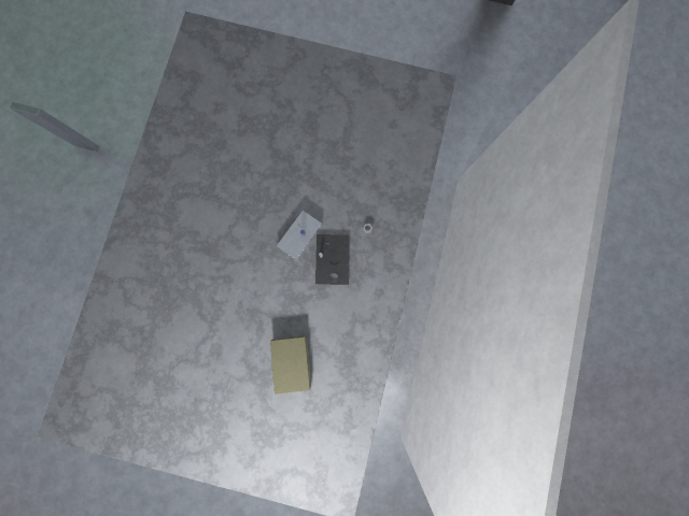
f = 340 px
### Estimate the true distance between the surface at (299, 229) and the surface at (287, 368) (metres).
0.394 metres

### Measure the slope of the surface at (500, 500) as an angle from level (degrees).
90 degrees

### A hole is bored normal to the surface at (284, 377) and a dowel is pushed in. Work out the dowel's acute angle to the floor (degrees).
90 degrees

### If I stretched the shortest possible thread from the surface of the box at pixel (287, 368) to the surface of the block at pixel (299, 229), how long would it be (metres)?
0.222 metres

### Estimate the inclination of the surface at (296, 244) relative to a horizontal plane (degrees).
1 degree

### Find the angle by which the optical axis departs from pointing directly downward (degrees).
7 degrees

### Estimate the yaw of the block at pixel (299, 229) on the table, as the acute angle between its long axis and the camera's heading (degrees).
31 degrees

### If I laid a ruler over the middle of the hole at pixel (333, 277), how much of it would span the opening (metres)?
0.028 metres

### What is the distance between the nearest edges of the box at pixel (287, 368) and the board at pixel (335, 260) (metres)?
0.150 metres

